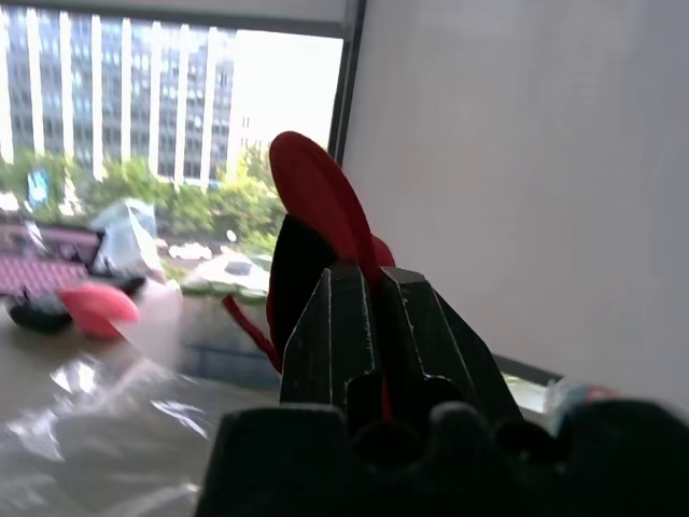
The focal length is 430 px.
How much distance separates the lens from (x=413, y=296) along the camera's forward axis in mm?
79

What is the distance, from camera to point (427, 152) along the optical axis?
672mm

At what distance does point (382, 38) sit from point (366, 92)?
8.9cm

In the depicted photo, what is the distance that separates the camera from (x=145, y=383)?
1.427ft

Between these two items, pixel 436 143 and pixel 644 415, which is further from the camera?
pixel 436 143

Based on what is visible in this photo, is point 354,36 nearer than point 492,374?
No

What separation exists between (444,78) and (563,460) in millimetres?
693

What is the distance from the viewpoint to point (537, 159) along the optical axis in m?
0.61

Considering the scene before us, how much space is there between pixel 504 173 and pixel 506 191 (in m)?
0.03

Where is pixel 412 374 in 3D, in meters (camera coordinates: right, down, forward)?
(0.012, 0.018, 0.066)

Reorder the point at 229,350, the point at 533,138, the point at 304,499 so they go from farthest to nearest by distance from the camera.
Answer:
the point at 533,138 > the point at 229,350 > the point at 304,499

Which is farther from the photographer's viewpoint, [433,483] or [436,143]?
[436,143]

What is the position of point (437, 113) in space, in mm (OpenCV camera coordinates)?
(155, -226, 665)

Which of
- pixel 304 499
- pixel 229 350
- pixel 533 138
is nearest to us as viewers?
pixel 304 499

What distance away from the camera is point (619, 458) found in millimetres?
51

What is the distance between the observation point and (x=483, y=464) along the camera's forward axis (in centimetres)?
5.2

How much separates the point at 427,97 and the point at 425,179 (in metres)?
0.13

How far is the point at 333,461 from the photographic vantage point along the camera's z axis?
0.05m

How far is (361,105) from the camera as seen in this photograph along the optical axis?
0.71m

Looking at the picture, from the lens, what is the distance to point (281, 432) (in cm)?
5.7

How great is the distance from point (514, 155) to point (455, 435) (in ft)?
2.10

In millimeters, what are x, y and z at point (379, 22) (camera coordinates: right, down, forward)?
(67, -389, 696)

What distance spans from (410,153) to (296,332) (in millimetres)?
647
